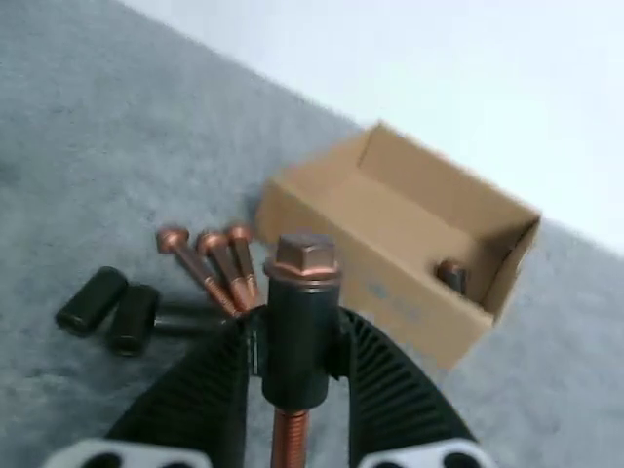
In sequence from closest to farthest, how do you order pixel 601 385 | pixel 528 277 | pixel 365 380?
pixel 365 380
pixel 601 385
pixel 528 277

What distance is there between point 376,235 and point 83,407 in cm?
21.7

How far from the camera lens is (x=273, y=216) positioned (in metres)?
0.275

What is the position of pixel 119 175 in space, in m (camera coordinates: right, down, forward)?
(-0.141, -0.041, 0.305)

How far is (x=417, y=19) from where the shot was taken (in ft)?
1.323

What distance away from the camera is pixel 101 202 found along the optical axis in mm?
281

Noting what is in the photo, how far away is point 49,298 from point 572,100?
413 millimetres

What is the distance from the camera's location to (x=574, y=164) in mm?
403

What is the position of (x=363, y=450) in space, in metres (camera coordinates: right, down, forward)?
(0.007, 0.038, 0.078)

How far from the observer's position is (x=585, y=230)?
16.80 inches

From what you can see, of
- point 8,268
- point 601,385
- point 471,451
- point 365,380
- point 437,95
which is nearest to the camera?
point 471,451

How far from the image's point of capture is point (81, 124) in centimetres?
33.5

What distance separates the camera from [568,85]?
37.4 centimetres

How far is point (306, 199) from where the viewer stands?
0.257 meters

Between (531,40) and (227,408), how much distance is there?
397mm

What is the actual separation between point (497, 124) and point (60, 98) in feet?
1.245

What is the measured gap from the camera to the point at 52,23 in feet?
1.455

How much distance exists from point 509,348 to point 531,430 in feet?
0.182

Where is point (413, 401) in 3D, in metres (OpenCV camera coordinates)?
(0.018, 0.034, 0.089)

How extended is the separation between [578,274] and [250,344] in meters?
0.357

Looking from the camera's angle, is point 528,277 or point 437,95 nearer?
point 528,277

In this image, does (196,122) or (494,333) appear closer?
(494,333)

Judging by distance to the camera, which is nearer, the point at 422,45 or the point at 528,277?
the point at 528,277
